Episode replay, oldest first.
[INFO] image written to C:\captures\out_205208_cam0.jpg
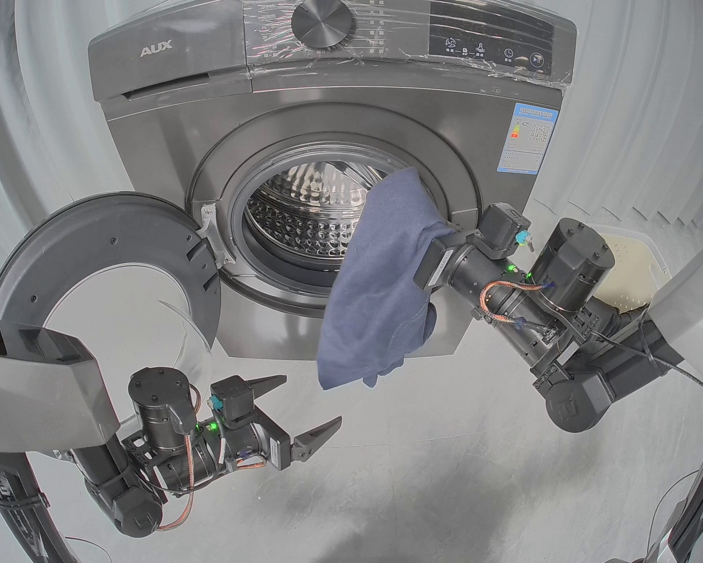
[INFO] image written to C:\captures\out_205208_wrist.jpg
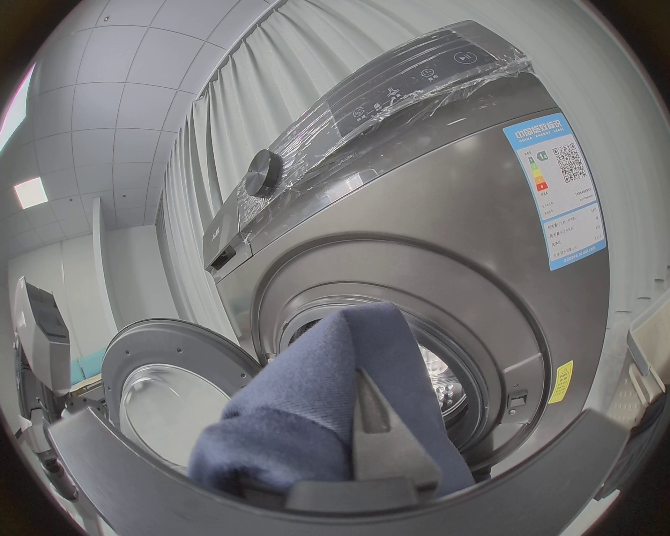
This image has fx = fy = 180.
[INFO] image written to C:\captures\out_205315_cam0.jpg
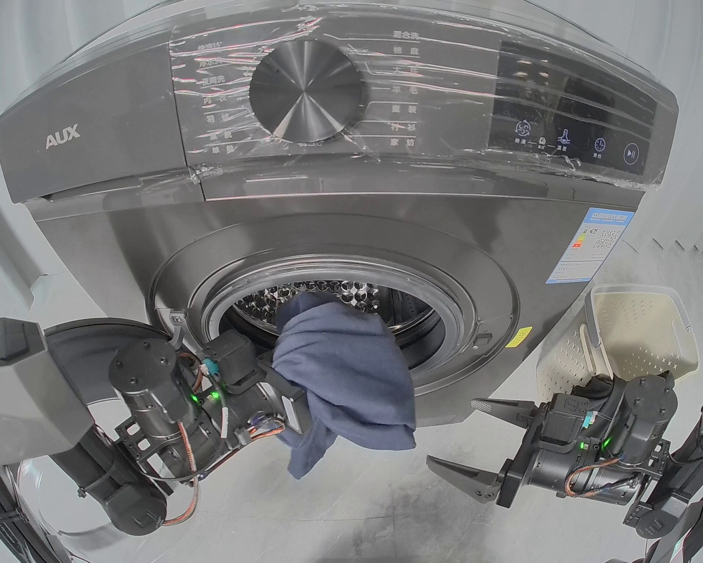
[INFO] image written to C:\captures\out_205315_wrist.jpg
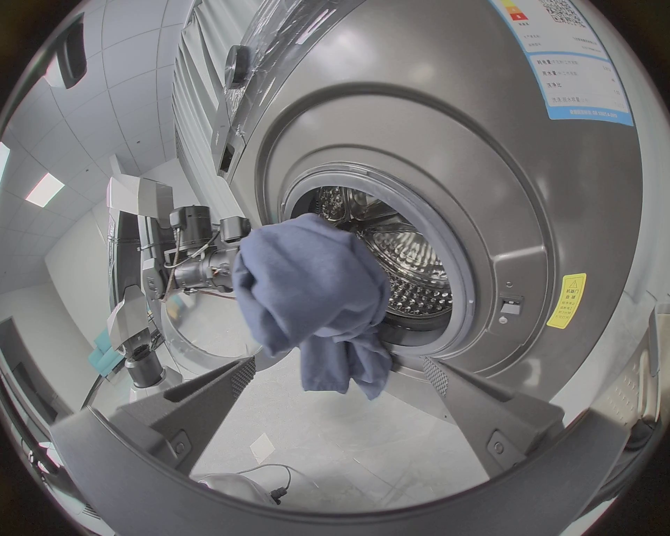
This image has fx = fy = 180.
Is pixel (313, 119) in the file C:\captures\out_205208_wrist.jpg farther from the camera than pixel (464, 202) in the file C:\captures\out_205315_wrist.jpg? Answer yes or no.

yes

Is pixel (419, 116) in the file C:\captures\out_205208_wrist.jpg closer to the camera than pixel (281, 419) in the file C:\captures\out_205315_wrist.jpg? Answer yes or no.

yes

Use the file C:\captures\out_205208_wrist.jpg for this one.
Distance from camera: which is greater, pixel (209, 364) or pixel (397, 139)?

pixel (209, 364)

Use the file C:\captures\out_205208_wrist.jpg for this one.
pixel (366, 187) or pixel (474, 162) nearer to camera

pixel (474, 162)

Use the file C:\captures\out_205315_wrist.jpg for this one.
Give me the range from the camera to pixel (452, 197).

11.4 centimeters

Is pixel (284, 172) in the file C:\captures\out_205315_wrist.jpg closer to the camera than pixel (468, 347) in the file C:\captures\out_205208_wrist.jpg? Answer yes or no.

no

